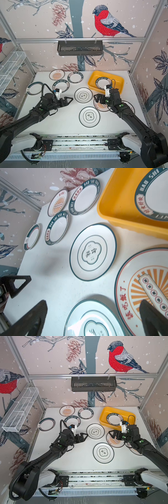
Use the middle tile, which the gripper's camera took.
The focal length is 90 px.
**Question:** What is the lateral distance, with direction, from the gripper tips to the sunburst plate located at (163,294), in mm? Tell me briefly.
**Answer:** Should be 136 mm to the right.

**Question:** Please estimate how far the sunburst plate located at (163,294) lies ahead of the gripper tips along its pointing axis. (in mm) Tell me briefly.
**Answer:** Still 63 mm.

